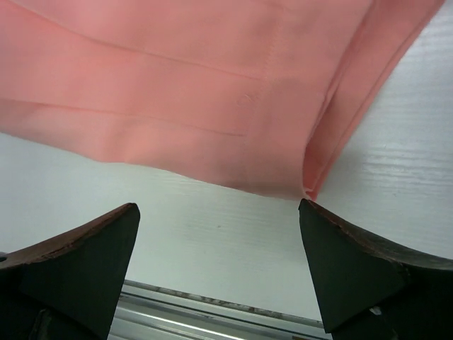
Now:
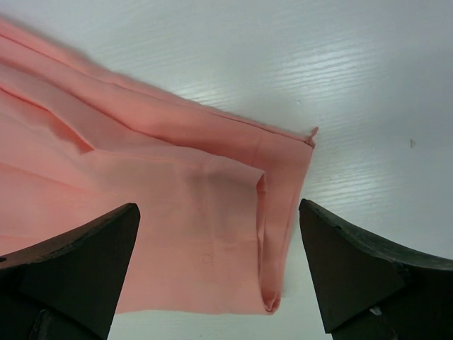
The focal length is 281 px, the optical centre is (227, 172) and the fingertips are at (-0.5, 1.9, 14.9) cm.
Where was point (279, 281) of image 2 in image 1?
[327, 166]
